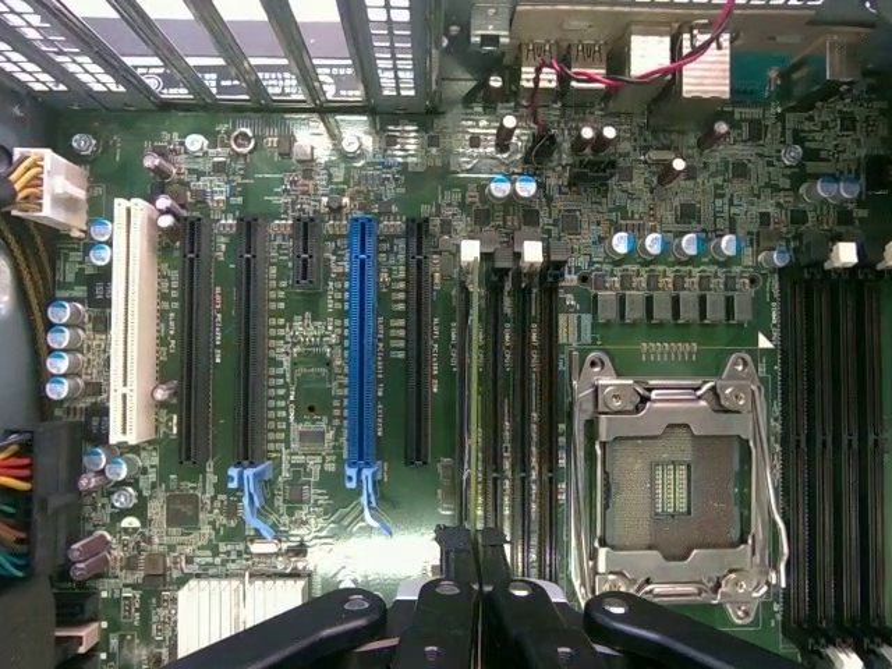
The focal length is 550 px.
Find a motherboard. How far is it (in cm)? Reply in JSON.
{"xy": [379, 328], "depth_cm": 20.9}
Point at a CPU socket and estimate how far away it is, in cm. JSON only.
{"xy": [673, 501], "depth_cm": 20.8}
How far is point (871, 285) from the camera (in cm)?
21.2
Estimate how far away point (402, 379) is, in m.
0.21
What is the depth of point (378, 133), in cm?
21.1
